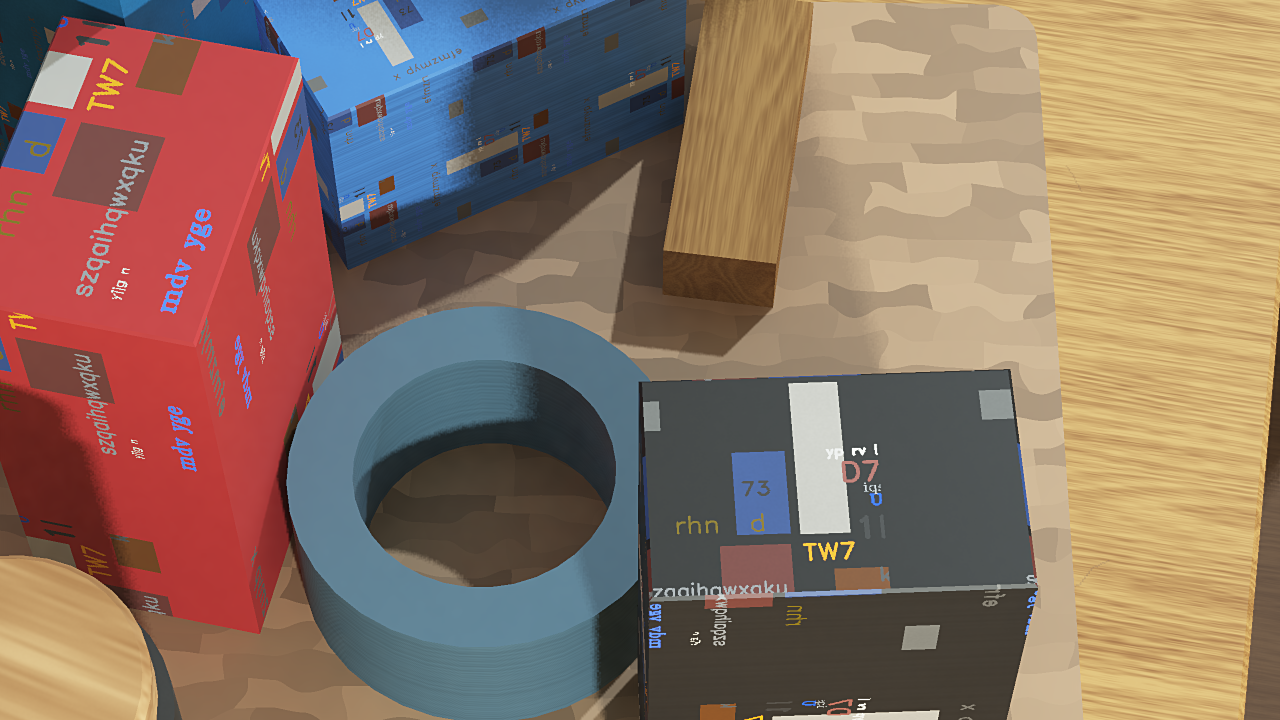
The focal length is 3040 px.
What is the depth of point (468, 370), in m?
0.899
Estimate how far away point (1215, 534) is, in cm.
92.0
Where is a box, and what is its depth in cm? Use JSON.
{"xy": [161, 315], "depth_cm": 77.1}
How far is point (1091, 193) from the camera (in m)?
0.988
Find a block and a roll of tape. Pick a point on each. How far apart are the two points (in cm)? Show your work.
Block: pixel (738, 151), depth ≈ 96.5 cm
Roll of tape: pixel (429, 415), depth ≈ 91.3 cm
Offset in the image plane ≈ 12.6 cm
Depth offset = 96.5 - 91.3 = 5.2 cm
Distance = √(offset in the image plane² + depth offset²) = √(12.6² + 5.2²) = 13.6 cm
